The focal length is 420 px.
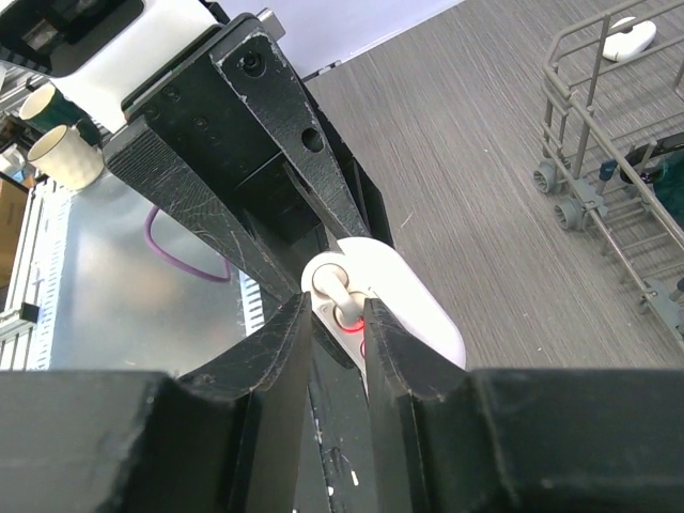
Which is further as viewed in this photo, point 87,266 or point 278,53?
point 87,266

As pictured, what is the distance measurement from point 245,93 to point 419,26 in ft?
1.894

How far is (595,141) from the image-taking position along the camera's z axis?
0.412m

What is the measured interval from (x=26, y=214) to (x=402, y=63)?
76.2cm

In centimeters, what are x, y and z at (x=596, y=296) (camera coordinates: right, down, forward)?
(23.4, 3.7, 38.4)

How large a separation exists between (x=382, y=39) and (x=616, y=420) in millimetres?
713

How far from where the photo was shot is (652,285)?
0.299 metres

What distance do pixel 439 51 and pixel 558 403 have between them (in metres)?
0.638

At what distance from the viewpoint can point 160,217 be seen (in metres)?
0.657

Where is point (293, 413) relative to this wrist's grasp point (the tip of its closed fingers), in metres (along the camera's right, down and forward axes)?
(-0.009, 0.018, -0.053)

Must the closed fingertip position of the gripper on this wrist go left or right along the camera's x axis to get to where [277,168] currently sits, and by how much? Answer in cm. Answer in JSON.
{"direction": "left", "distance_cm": 2.7}

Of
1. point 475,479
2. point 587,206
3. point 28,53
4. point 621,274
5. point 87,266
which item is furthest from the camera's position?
point 87,266

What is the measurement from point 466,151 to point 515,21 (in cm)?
21.4

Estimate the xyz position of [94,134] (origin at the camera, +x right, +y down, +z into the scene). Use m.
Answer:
(-0.464, -0.227, 0.773)

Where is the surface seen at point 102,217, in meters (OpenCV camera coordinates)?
(-0.415, -0.066, 0.714)

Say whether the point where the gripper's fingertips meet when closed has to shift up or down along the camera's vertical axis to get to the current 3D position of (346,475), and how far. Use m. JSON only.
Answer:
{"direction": "down", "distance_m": 0.192}

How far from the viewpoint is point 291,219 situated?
209 mm

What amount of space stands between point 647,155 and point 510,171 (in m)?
0.161

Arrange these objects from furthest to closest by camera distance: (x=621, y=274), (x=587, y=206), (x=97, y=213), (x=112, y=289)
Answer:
(x=97, y=213) > (x=112, y=289) > (x=621, y=274) > (x=587, y=206)

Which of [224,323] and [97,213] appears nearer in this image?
[224,323]

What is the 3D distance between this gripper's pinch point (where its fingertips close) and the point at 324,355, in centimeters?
32.2

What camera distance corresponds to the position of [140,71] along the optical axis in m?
0.151

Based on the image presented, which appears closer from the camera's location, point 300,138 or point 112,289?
point 300,138

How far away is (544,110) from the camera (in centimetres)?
48.4

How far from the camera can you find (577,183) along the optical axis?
35.2 cm

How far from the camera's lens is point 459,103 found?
0.534m

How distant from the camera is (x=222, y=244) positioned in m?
0.164
